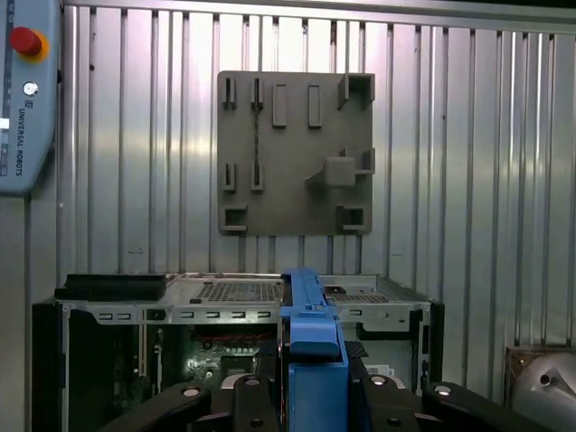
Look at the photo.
[request] Check which of the spot at (365, 310) and the spot at (107, 366) is farther from the camera.
[reply] the spot at (107, 366)
[request] What's the distance from my viewpoint to the spot at (229, 197)? Round it.
[reply] about 19 in
[request] Could you estimate how far the spot at (193, 192) is from the camera? Round it.
[reply] about 19 in
[request] Tell me how much more distant the spot at (136, 64) is than the spot at (80, 407). Round it.
[reply] about 5 in
[request] i need the depth for the spot at (370, 82)
Round it.
[reply] about 18 in
[request] How far apart are the spot at (107, 366) and the spot at (193, 192) in real space, point to point? Round it.
[reply] about 9 in
[request] Report the point-to-point distance between the spot at (365, 310) and the spot at (136, 64). Round it.
[reply] about 17 in
